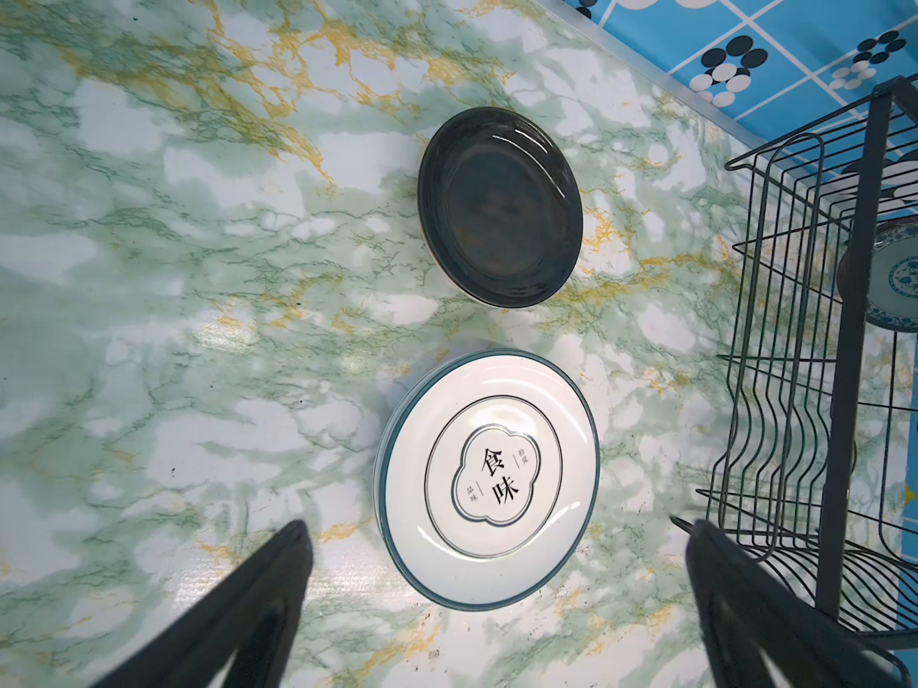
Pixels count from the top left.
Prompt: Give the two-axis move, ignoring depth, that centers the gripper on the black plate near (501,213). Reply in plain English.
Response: 9 millimeters to the right and 19 millimeters up in the gripper's own frame.

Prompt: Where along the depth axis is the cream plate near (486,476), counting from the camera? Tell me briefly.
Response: It's about 302 millimeters away.

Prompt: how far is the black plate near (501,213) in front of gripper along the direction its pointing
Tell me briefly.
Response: 267 millimeters ahead.

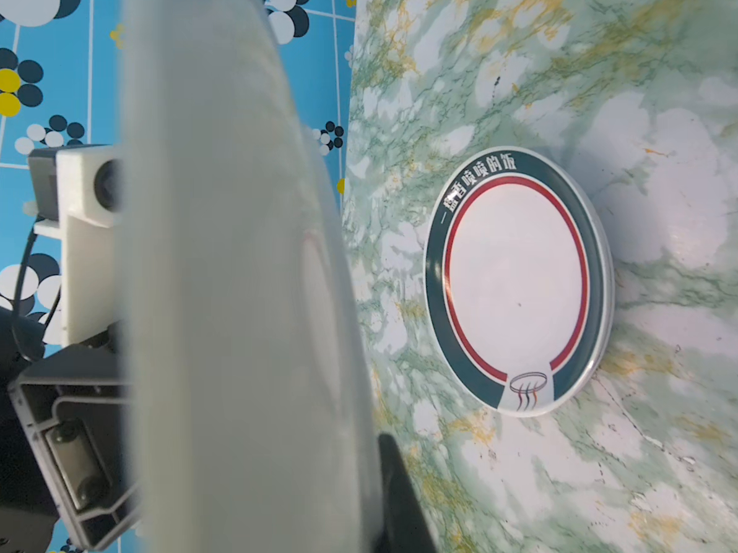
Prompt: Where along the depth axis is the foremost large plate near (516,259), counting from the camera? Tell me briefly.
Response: It's about 311 millimeters away.

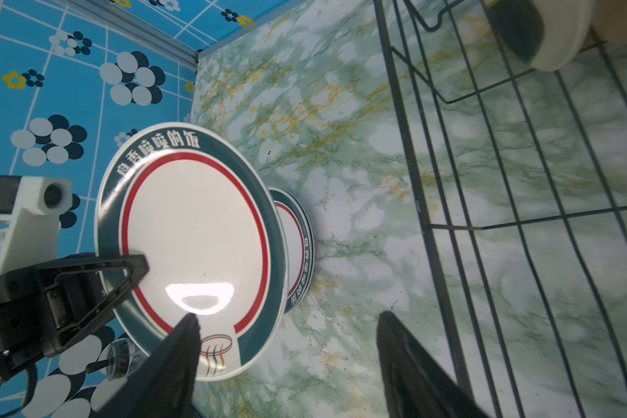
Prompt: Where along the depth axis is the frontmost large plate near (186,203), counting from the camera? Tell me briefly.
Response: It's about 200 millimeters away.

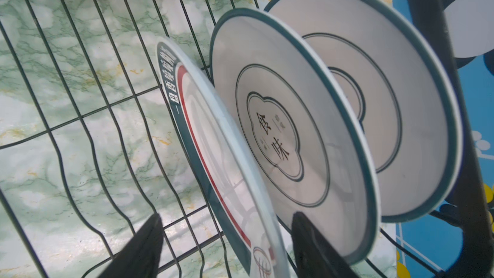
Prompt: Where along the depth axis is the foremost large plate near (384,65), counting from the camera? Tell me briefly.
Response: It's about 104 millimeters away.

